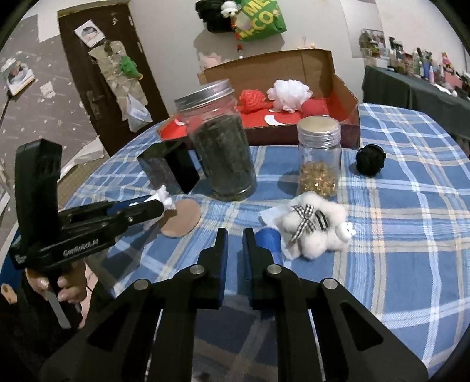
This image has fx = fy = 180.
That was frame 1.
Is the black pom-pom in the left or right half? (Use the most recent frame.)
Right.
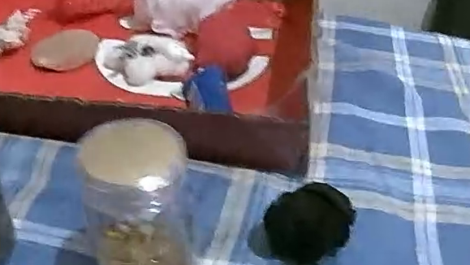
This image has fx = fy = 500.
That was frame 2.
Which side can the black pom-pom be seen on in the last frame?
Right.
